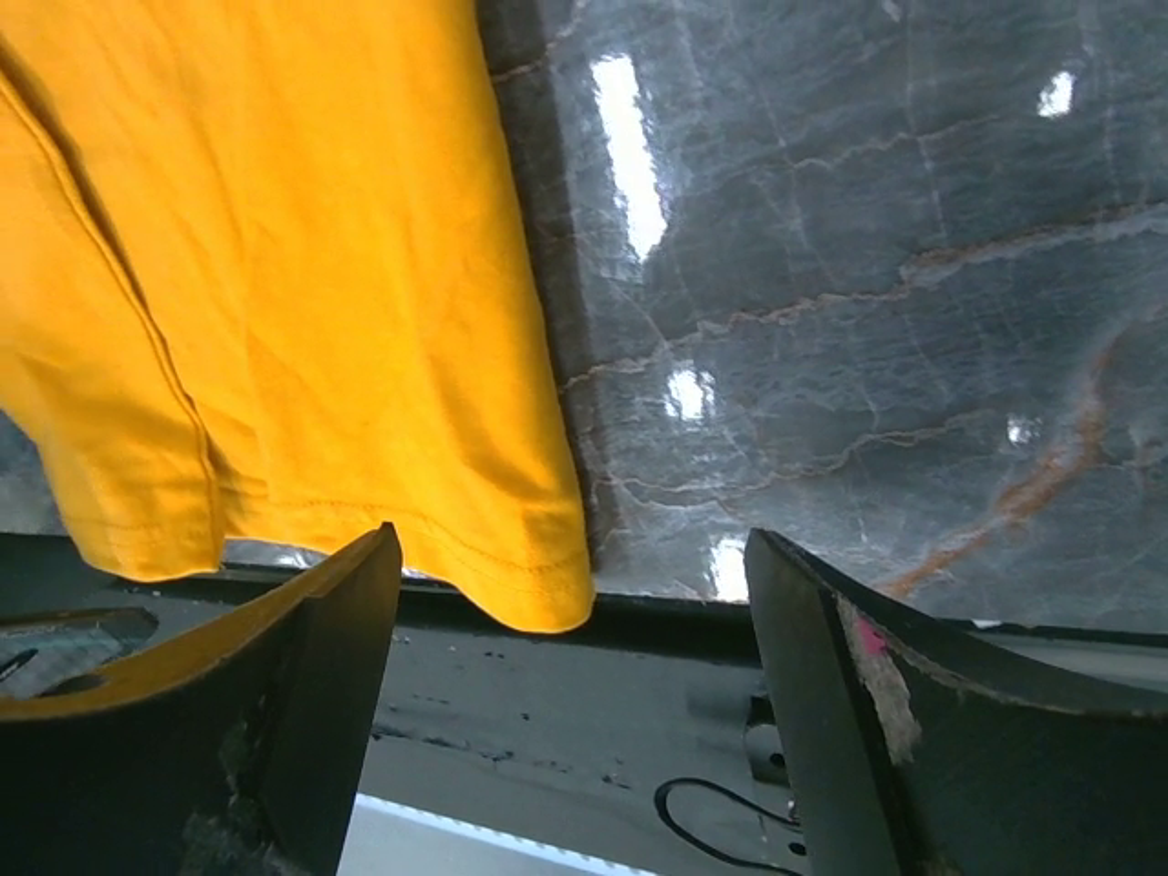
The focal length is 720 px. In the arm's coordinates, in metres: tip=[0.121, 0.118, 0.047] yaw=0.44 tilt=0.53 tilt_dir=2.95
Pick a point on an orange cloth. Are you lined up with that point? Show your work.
Orange cloth: at (274, 323)
Going straight down, the gripper lands at: (634, 451)
Offset right in the picture ≈ -0.103 m
Offset up in the picture ≈ 0.020 m
Picture right, in the arm's axes = (cos(yaw), sin(yaw)) = (cos(0.44), sin(0.44)) = (0.905, 0.426)
Picture up, in the arm's axes = (-sin(yaw), cos(yaw)) = (-0.426, 0.905)
Move = offset right × picture right + offset up × picture up = -0.103 × (0.905, 0.426) + 0.020 × (-0.426, 0.905) = (-0.102, -0.026) m
New position = tip + move = (0.121, 0.118) + (-0.102, -0.026) = (0.019, 0.092) m
Length of the move = √((-0.102)² + (-0.026)²) = 0.105 m
Lined up (within 0.02 m)? 0.105 ≥ 0.02, so no
